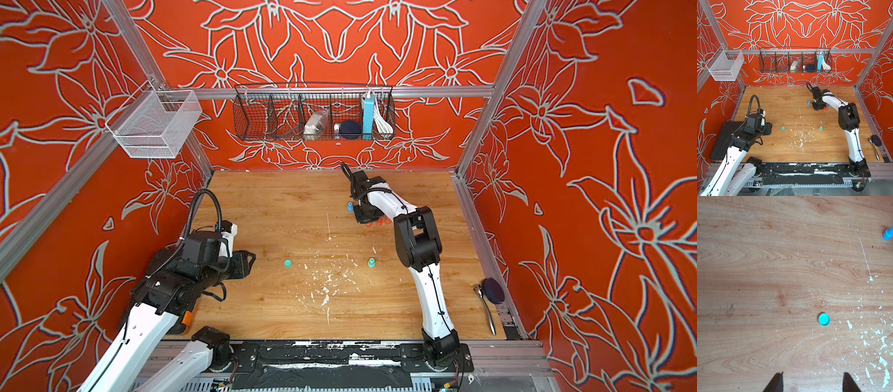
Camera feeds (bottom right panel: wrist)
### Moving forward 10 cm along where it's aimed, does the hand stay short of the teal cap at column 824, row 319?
Yes

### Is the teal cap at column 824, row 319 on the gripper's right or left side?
right

